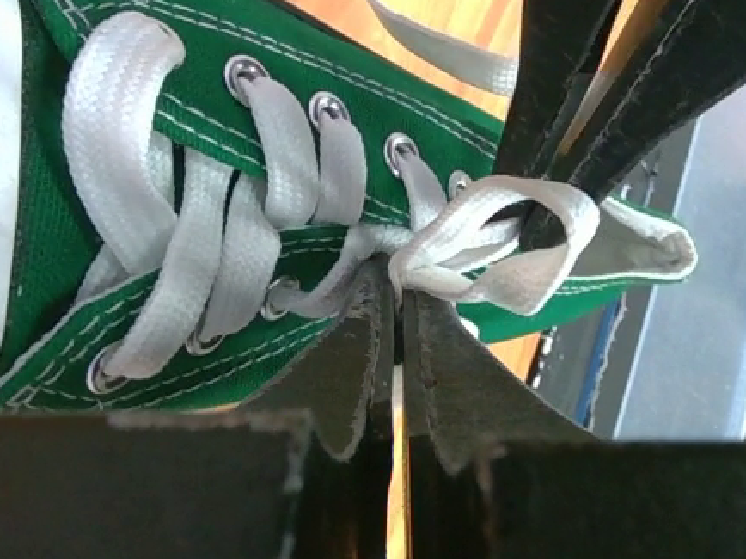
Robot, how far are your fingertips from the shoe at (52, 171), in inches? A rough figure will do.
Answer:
The fingertips are 3 in from the shoe at (52, 171).
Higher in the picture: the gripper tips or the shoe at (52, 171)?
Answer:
The shoe at (52, 171) is higher in the picture.
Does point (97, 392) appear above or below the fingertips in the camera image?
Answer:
Point (97, 392) appears below the fingertips in the camera image.
